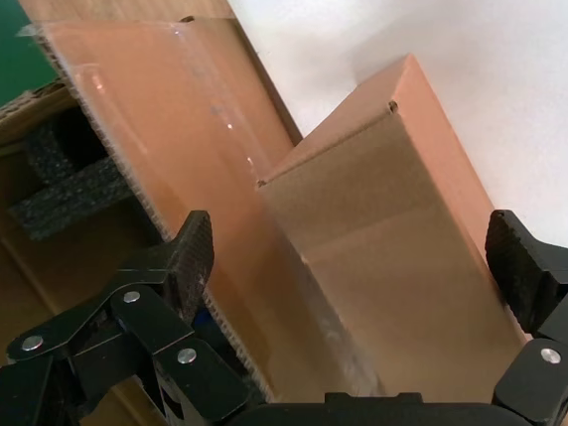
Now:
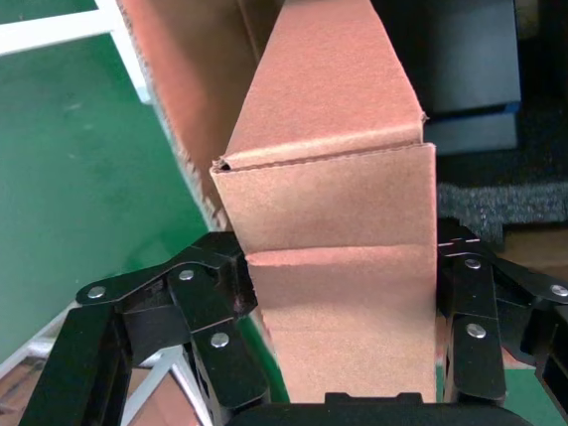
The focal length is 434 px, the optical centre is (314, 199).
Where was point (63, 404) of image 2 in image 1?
on the gripper
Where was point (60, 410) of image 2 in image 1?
on the gripper
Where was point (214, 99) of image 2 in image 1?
out of view
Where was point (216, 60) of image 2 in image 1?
out of view
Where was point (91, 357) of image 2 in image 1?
on the gripper
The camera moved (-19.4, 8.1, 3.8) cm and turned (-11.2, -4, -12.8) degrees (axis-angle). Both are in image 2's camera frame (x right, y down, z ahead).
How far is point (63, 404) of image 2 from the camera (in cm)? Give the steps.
Match in image 1: it moves with the camera, so can't triangulate
Depth ≈ 7.8 cm
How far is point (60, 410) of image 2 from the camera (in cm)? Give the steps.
Match in image 1: it moves with the camera, so can't triangulate
Depth ≈ 7.7 cm
